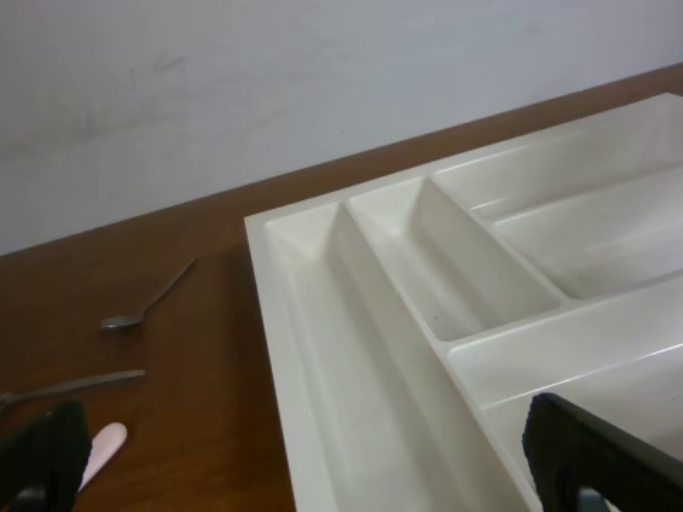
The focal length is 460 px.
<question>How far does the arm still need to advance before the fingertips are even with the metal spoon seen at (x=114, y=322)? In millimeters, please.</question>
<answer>approx. 282 mm</answer>
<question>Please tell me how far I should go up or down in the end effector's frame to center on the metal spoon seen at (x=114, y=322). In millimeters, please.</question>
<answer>down by 167 mm</answer>
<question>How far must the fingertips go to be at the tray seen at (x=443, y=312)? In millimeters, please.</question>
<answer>approx. 272 mm</answer>
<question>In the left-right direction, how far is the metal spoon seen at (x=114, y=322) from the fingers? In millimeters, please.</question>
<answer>left by 180 mm</answer>
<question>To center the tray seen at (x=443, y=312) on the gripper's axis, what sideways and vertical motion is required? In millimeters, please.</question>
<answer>right by 100 mm and down by 118 mm</answer>
